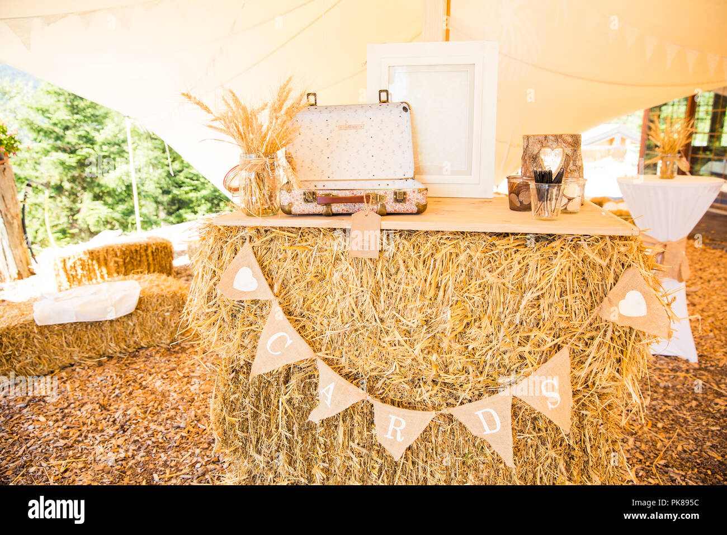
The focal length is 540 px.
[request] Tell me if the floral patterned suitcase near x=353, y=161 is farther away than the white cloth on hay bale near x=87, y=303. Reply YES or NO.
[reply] NO
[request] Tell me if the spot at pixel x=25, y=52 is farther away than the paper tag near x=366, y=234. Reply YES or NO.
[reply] YES
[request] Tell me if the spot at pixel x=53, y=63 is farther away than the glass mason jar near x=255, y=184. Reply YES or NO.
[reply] YES
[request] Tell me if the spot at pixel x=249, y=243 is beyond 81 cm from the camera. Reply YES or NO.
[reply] YES
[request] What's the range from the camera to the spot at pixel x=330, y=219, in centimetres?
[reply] 144 cm
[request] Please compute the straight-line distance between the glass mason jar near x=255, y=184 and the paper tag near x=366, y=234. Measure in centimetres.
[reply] 34 cm
